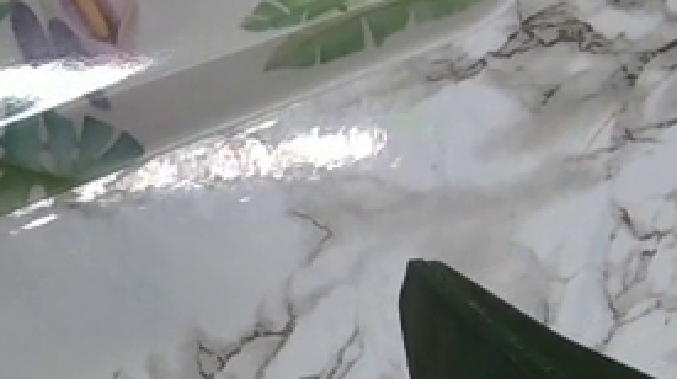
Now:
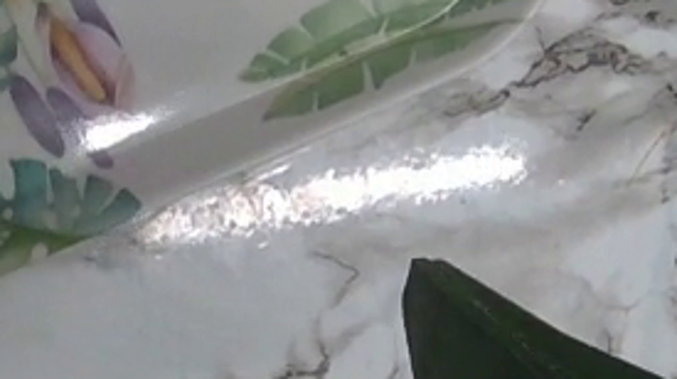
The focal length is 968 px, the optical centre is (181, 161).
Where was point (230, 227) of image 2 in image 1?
[214, 180]
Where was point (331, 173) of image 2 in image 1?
[316, 131]
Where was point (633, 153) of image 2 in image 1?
[586, 130]
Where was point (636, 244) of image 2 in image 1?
[579, 219]
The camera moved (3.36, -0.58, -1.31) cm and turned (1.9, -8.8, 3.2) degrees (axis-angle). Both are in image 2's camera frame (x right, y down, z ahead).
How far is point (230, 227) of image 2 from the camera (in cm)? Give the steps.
Match in image 1: (214, 180)
Lens distortion: small
With the camera's turn undone = (214, 180) rotated by (-1.9, 8.8, -3.2) degrees = (367, 207)
Shift in x = 367 - 230 = 137 px
Pixels from centre = 367 - 181 = 186 px
Depth = (focal length · move right - pixels from centre · move ahead) / shift = (968 · 3.36 - 186 · (-1.31)) / 137 = (3252.48 - (-243.66)) / 137 = 3496.14 / 137 = 25.5 cm
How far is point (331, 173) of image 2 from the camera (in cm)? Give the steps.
Match in image 1: (316, 131)
Lens distortion: small
With the camera's turn undone = (316, 131) rotated by (-1.9, 8.8, -3.2) degrees = (471, 151)
Shift in x = 471 - 331 = 140 px
Pixels from centre = 471 - 181 = 290 px
Depth = (focal length · move right - pixels from centre · move ahead) / shift = (968 · 3.36 - 290 · (-1.31)) / 140 = (3252.48 - (-379.9)) / 140 = 3632.38 / 140 = 25.9 cm
